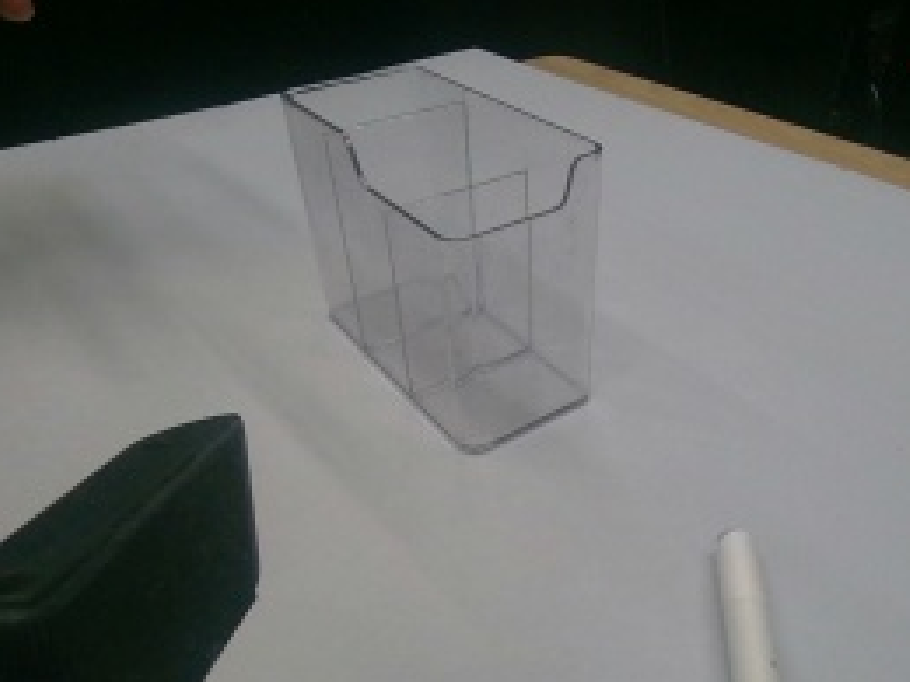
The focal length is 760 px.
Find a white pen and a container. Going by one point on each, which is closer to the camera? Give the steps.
White pen: at (740, 561), depth ≈ 22.0 cm
Container: at (502, 176), depth ≈ 27.9 cm
Depths: 22.0 < 27.9
Answer: white pen
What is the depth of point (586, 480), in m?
0.27
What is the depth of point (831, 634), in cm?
21.4
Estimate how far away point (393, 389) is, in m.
0.31
